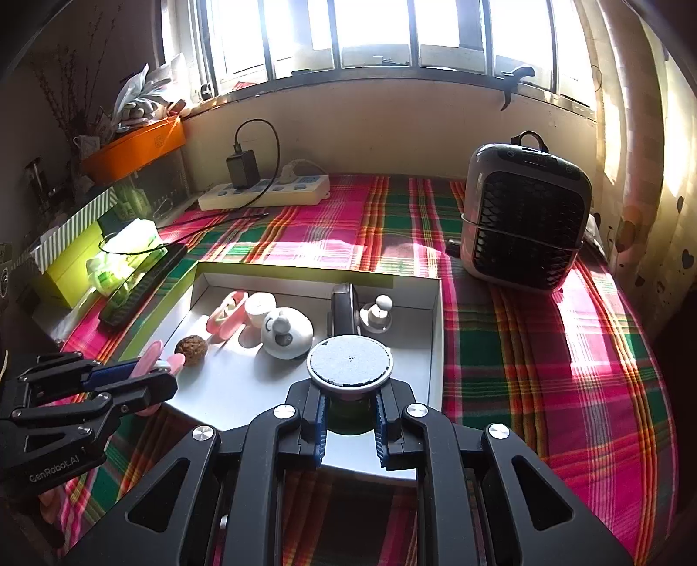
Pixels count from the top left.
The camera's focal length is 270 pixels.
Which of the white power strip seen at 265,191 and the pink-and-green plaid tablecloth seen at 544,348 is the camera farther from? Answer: The white power strip.
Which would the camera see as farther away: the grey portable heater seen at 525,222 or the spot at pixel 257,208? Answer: The spot at pixel 257,208.
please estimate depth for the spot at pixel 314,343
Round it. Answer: 21 cm.
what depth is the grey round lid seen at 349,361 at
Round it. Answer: 10 cm.
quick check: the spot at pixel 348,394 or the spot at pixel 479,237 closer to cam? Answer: The spot at pixel 348,394.
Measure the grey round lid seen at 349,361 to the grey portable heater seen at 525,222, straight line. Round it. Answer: 19 cm.
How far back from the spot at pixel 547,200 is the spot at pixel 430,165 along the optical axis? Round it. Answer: 29 cm.
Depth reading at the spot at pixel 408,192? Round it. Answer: 42 cm.
